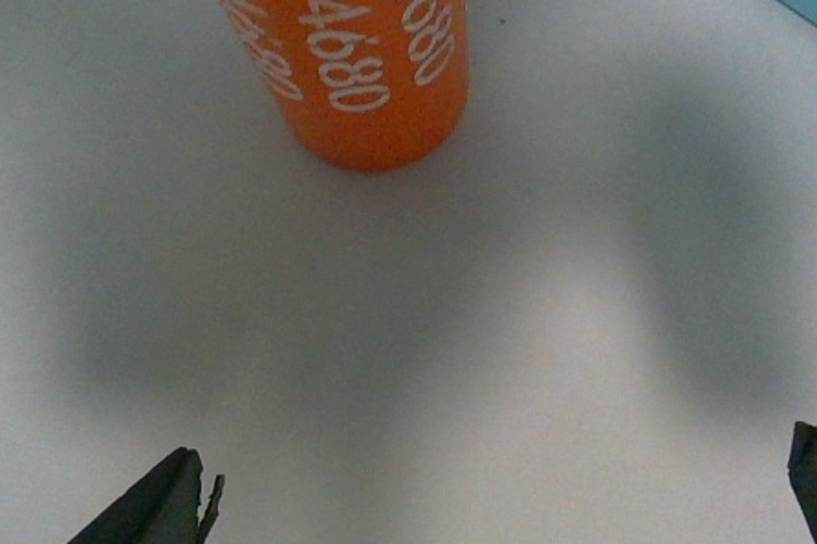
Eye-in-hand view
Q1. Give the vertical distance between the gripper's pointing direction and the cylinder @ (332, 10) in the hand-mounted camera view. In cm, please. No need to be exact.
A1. 5 centimetres up

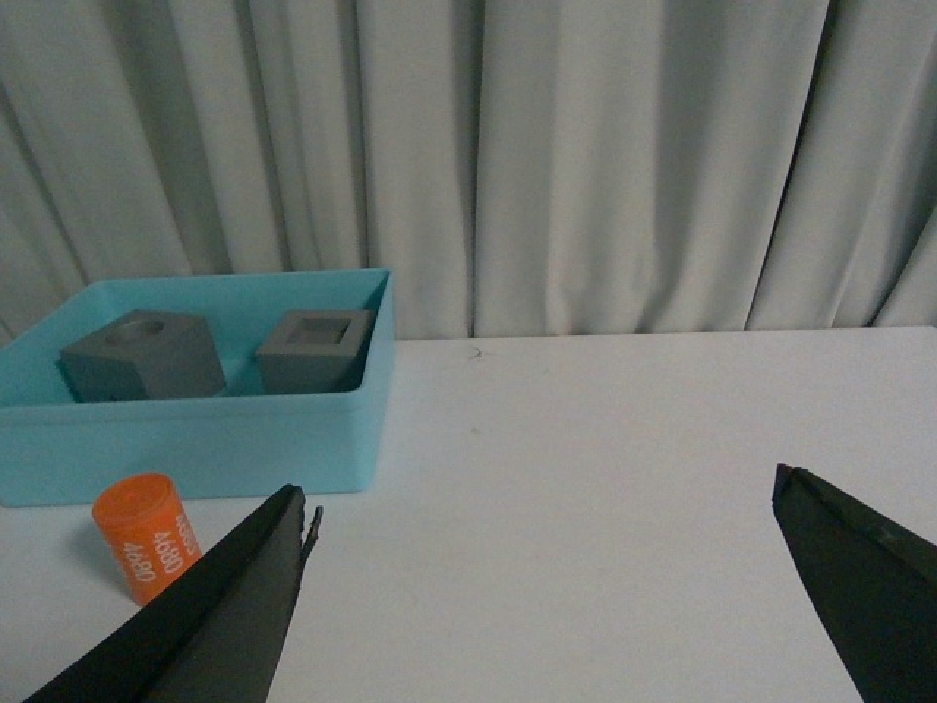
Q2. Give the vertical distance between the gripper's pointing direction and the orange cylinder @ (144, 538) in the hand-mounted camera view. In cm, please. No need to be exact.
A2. 20 centimetres down

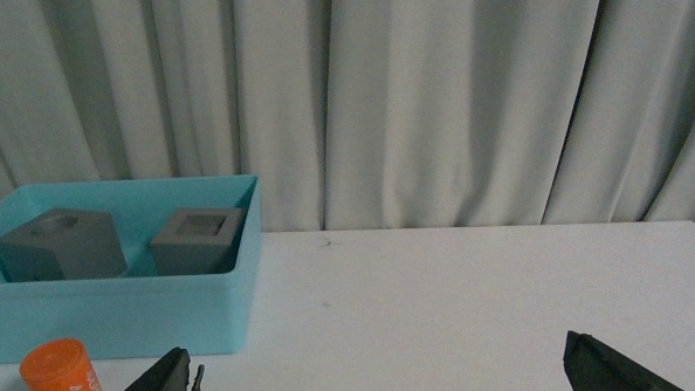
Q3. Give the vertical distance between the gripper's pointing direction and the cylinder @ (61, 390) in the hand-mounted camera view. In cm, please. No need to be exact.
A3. 20 centimetres down

